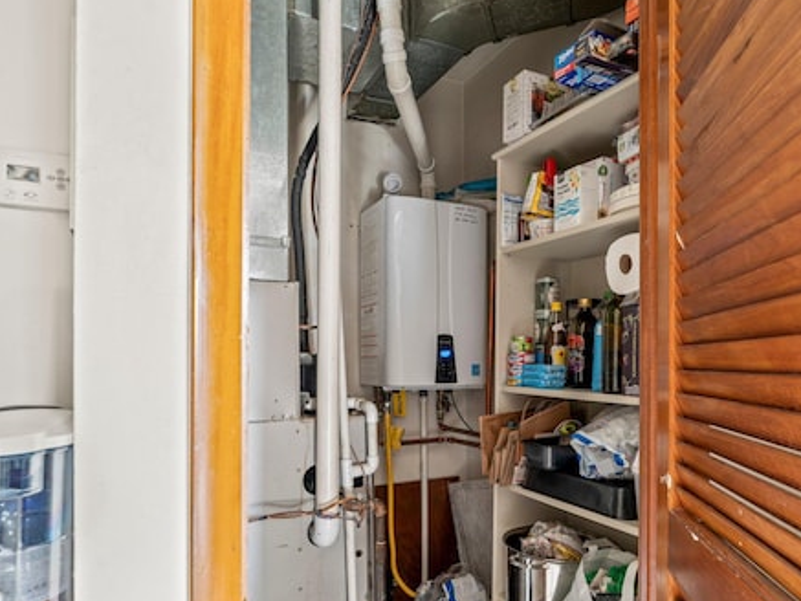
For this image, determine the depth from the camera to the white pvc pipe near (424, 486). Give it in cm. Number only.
201.9
